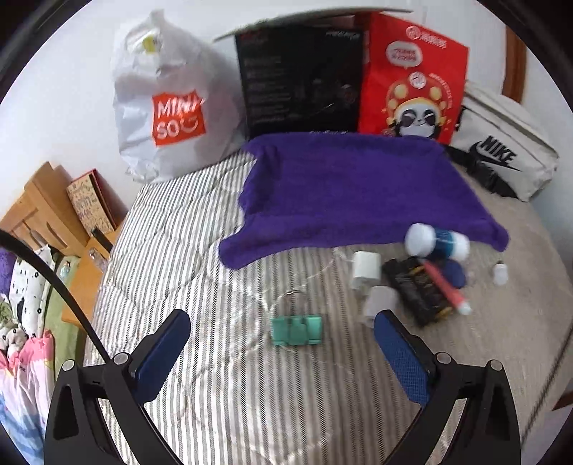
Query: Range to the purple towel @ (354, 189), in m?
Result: 0.290 m
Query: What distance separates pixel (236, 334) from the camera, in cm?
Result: 19.2 cm
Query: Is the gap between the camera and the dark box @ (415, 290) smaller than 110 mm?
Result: no
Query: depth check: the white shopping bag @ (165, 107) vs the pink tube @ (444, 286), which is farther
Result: the white shopping bag
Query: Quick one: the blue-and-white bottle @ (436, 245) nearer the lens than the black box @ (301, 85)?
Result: yes
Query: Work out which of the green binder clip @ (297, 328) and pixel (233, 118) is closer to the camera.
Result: the green binder clip @ (297, 328)
